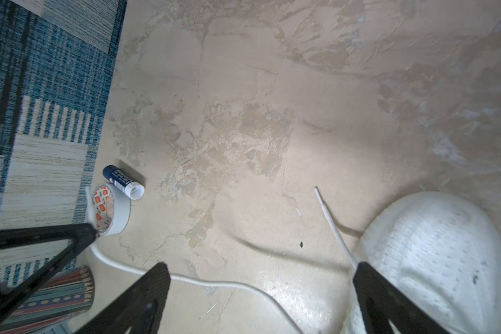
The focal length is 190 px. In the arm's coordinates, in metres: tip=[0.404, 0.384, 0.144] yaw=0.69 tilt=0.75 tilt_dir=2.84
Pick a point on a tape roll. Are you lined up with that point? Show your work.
Tape roll: pixel (111, 202)
Spot straight below the gripper: (312, 232)
Error right in the picture ≈ -0.364 m
Error up in the picture ≈ 0.026 m
Picture right, in the arm's axes = (cos(yaw), sin(yaw)) = (cos(0.69), sin(0.69)) = (0.771, 0.637)
Picture up, in the arm's axes = (-sin(yaw), cos(yaw)) = (-0.637, 0.771)
Move = error right × picture right + error up × picture up = -0.364 × (0.771, 0.637) + 0.026 × (-0.637, 0.771) = (-0.297, -0.212) m
Target = tip + move = (0.404, 0.384) + (-0.297, -0.212) = (0.107, 0.172) m
Distance to move = √((-0.297)² + (-0.212)²) = 0.365 m
Lined up (within 0.02 m)? 0.365 ≥ 0.02, so no
